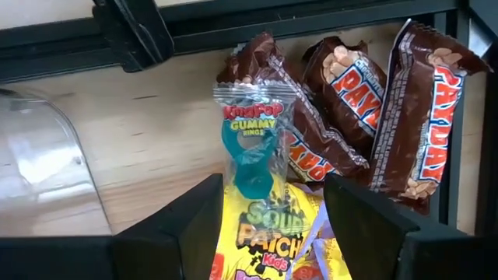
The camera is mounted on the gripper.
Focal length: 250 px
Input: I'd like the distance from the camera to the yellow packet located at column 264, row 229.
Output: About 13.4 cm.
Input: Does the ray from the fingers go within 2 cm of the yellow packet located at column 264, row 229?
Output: No.
